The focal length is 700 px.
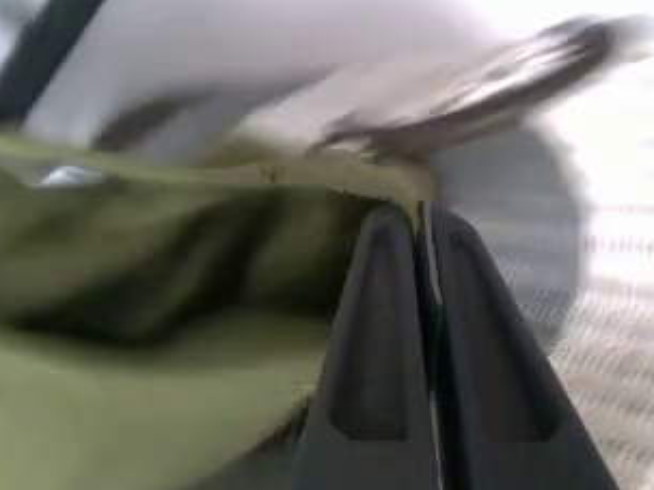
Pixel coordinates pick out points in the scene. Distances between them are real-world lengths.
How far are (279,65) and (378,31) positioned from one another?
0.14 meters

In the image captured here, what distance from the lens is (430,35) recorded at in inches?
33.61

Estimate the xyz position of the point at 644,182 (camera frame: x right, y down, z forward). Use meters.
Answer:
(0.239, -0.048, 0.521)

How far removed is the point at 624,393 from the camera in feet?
1.76

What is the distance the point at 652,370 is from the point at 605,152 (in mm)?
174

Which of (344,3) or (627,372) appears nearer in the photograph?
(627,372)

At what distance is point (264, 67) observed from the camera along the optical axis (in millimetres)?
751

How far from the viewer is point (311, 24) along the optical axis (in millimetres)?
772

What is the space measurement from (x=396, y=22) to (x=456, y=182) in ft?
0.84

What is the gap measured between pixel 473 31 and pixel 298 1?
252mm

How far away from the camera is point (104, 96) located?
66.9cm

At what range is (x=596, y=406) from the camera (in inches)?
21.24

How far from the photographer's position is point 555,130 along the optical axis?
0.53 metres

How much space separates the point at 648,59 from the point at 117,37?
0.48 metres

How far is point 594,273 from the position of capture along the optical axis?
60.4 cm

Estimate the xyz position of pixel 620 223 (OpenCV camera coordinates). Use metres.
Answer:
(0.241, -0.018, 0.570)

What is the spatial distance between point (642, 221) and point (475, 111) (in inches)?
13.67

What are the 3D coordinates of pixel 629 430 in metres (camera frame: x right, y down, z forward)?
(0.222, 0.136, 0.508)

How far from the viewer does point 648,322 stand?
560 mm
